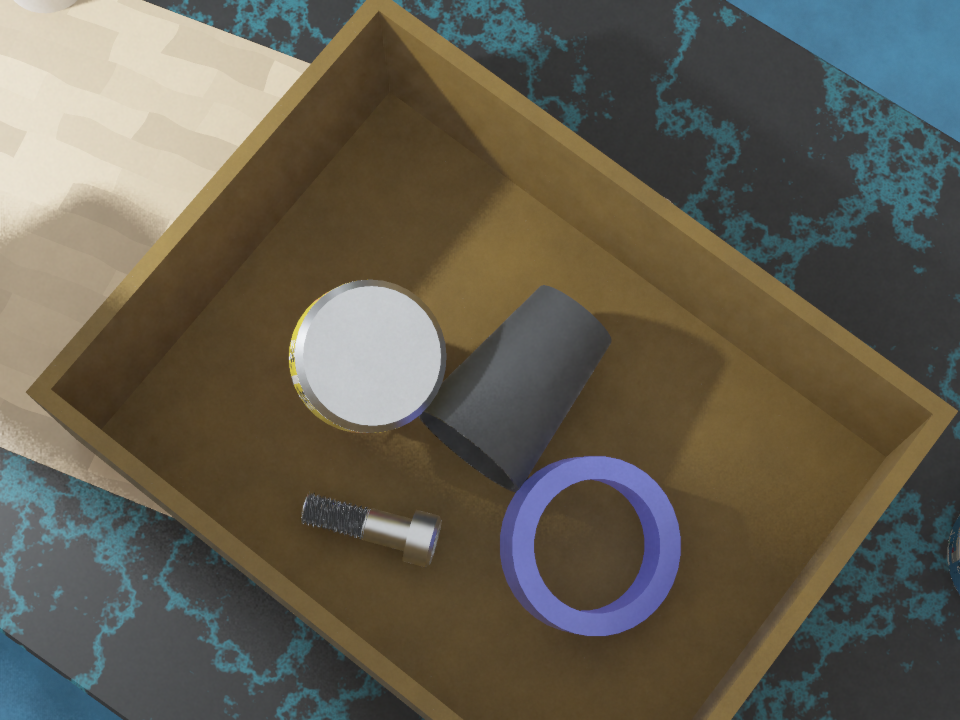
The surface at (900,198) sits 1.118m from the camera.
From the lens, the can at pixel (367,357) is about 0.988m away.
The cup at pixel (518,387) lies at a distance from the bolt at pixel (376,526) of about 0.118m.
